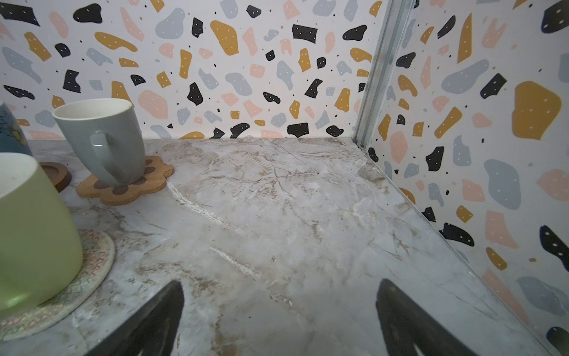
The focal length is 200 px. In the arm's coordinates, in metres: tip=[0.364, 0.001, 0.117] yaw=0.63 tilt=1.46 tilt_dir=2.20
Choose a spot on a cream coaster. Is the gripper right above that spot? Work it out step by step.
Cream coaster: at (77, 277)
Where the gripper would land: below the picture
Offset right in the picture ≈ -0.189 m
Offset up in the picture ≈ 0.063 m
Picture right, in the arm's axes = (cos(yaw), sin(yaw)) = (cos(0.63), sin(0.63)) = (0.808, 0.589)
Picture up, in the arm's axes = (-sin(yaw), cos(yaw)) = (-0.589, 0.808)
Move = offset right * picture right + offset up * picture up = -0.189 * (0.808, 0.589) + 0.063 * (-0.589, 0.808) = (-0.190, -0.060) m
Goal = tip + move = (0.364, 0.001) + (-0.190, -0.060) = (0.174, -0.059) m
Distance to move = sqrt((-0.190)^2 + (-0.060)^2) = 0.199 m
Lined up (within 0.02 m)? 0.199 >= 0.02, so no
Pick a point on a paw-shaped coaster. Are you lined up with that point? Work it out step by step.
Paw-shaped coaster: at (123, 192)
Where the gripper would land: below the picture
Offset right in the picture ≈ -0.218 m
Offset up in the picture ≈ 0.180 m
Picture right, in the arm's axes = (cos(yaw), sin(yaw)) = (cos(0.63), sin(0.63)) = (0.808, 0.589)
Picture up, in the arm's axes = (-sin(yaw), cos(yaw)) = (-0.589, 0.808)
Move = offset right * picture right + offset up * picture up = -0.218 * (0.808, 0.589) + 0.180 * (-0.589, 0.808) = (-0.282, 0.017) m
Goal = tip + move = (0.364, 0.001) + (-0.282, 0.017) = (0.082, 0.018) m
Distance to move = sqrt((-0.282)^2 + 0.017^2) = 0.283 m
Lined up (within 0.02 m)? 0.283 >= 0.02, so no
